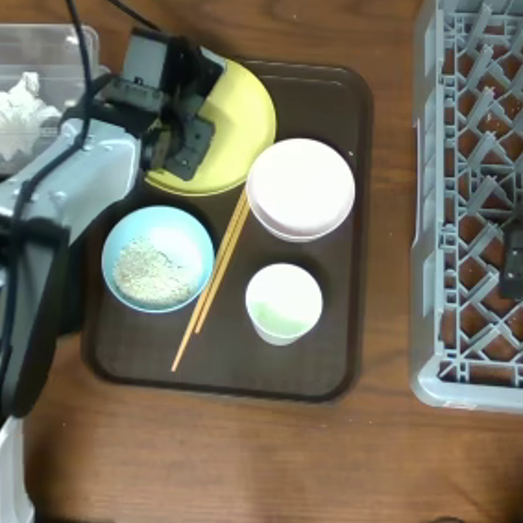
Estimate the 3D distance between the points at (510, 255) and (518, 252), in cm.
0.6
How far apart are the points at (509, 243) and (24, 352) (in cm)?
39.7
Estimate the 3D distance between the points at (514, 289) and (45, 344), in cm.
39.4
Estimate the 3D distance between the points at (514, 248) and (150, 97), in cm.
33.3
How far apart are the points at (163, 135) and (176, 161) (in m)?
0.16
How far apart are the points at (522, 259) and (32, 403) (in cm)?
40.2
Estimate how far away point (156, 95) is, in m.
0.74
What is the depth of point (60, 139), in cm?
64.6
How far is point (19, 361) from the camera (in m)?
0.51
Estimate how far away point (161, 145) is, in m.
0.72
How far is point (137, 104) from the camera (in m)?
0.75
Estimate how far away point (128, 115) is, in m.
0.71
